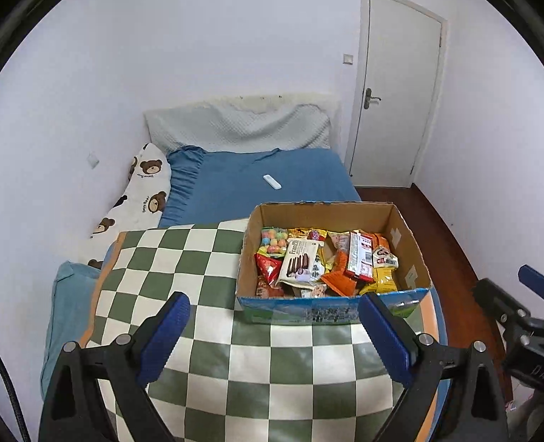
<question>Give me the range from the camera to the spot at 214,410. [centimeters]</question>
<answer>~27.4 cm</answer>
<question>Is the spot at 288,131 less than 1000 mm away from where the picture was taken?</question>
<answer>Nope</answer>
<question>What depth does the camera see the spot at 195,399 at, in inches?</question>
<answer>~11.2 in</answer>
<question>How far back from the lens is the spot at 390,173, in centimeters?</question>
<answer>~204.7 cm</answer>
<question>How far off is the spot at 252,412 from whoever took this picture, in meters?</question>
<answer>~0.276 m</answer>
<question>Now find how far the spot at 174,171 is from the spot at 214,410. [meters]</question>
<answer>~1.469 m</answer>
